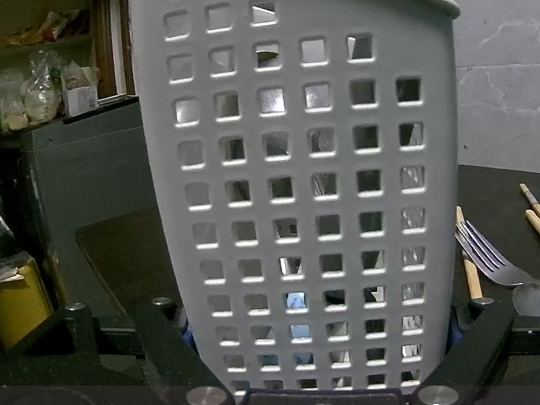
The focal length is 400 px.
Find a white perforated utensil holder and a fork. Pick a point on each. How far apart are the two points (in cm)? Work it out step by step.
White perforated utensil holder: at (293, 70), depth ≈ 7.9 cm
Fork: at (475, 244), depth ≈ 27.5 cm
Difference across the image ≈ 13.9 cm
Depth difference = 27.5 − 7.9 = 19.6 cm
Distance = √(difference across the image² + depth difference²) = √(13.9² + 19.6²) = 24.0 cm
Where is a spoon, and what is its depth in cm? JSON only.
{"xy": [534, 299], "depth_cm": 19.2}
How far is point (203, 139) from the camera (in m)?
0.083
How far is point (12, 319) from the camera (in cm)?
106.5
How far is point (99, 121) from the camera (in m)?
0.918
